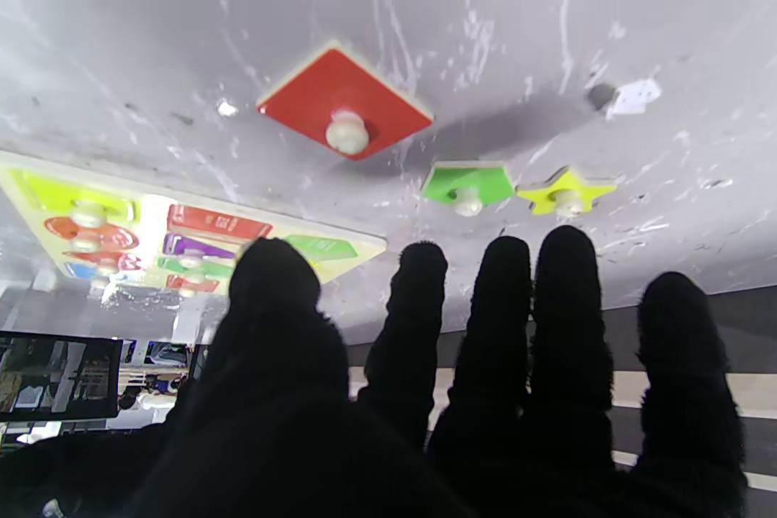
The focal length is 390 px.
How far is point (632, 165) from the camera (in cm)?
16.5
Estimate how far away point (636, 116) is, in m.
0.135
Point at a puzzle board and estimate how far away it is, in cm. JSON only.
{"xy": [163, 225], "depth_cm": 22.1}
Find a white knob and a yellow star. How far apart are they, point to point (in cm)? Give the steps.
White knob: at (345, 134), depth ≈ 12.7 cm
Yellow star: at (566, 195), depth ≈ 18.3 cm
Difference across the image ≈ 9.1 cm
Depth difference = 18.3 − 12.7 = 5.6 cm
Total distance = √(difference across the image² + depth difference²) = √(9.1² + 5.6²) = 10.7 cm
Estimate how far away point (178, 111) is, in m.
0.133
